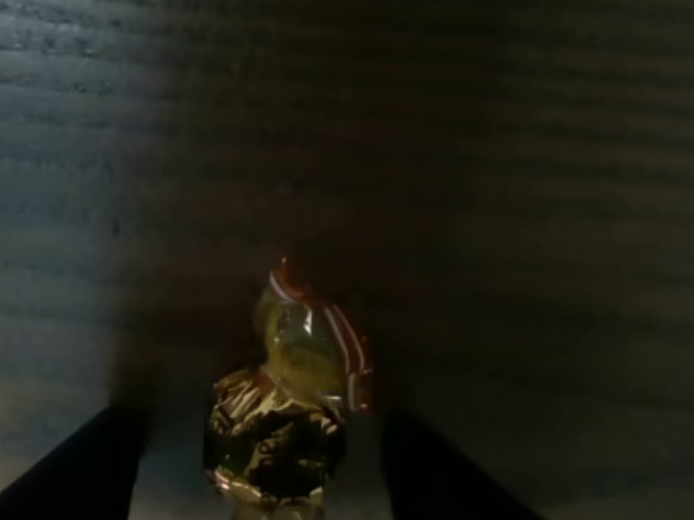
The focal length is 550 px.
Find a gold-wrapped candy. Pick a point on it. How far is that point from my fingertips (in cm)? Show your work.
Where the fingertips would meet: pixel (269, 410), depth ~ 9.9 cm
Gold-wrapped candy: pixel (288, 401), depth ~ 7.6 cm
Ahead = object depth - fingertip depth = 7.6 - 9.9 = -2.3 cm
Right of the fingertips ~ 0.3 cm
Down from the fingertips ~ -0.8 cm
Distance = sqrt(ahead**2 + right**2 + down**2) = sqrt((-2.3)**2 + 0.3**2 + (-0.8)**2) = 2.5 cm
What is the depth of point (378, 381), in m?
0.09
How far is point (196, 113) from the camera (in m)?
0.07
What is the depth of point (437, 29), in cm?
7.0
